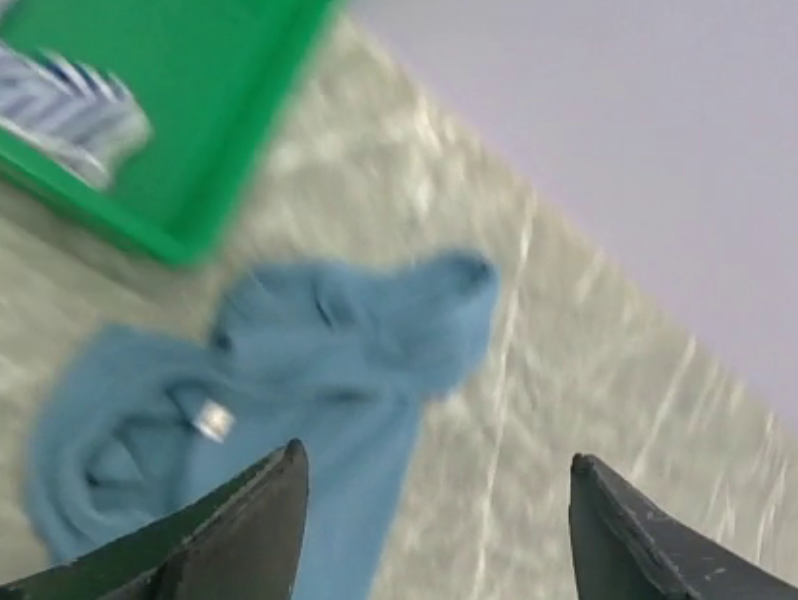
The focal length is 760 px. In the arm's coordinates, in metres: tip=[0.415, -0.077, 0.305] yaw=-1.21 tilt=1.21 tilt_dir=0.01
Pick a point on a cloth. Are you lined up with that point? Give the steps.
Cloth: at (326, 354)
Going straight down, the gripper lands at: (65, 492)
Offset right in the picture ≈ 0.129 m
Offset up in the picture ≈ 0.083 m
Picture right, in the arm's axes = (cos(yaw), sin(yaw)) = (cos(-1.21), sin(-1.21)) = (0.353, -0.936)
Picture up, in the arm's axes = (-sin(yaw), cos(yaw)) = (0.936, 0.353)
Move = offset right × picture right + offset up × picture up = 0.129 × (0.353, -0.936) + 0.083 × (0.936, 0.353) = (0.123, -0.091) m
Target = tip + move = (0.415, -0.077) + (0.123, -0.091) = (0.538, -0.168) m
Distance to move = √(0.123² + (-0.091)²) = 0.153 m
Lined up (within 0.02 m)? 0.153 ≥ 0.02, so no
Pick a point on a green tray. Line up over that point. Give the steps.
Green tray: at (197, 4)
Going straight down, the gripper lands at: (65, 492)
Offset right in the picture ≈ 0.043 m
Offset up in the picture ≈ 0.278 m
Picture right, in the arm's axes = (cos(yaw), sin(yaw)) = (cos(-1.21), sin(-1.21)) = (0.353, -0.936)
Picture up, in the arm's axes = (-sin(yaw), cos(yaw)) = (0.936, 0.353)
Move = offset right × picture right + offset up × picture up = 0.043 × (0.353, -0.936) + 0.278 × (0.936, 0.353) = (0.275, 0.058) m
Target = tip + move = (0.415, -0.077) + (0.275, 0.058) = (0.690, -0.019) m
Distance to move = √(0.275² + 0.058²) = 0.281 m
Already lined up (within 0.02 m)? 0.281 ≥ 0.02, so no
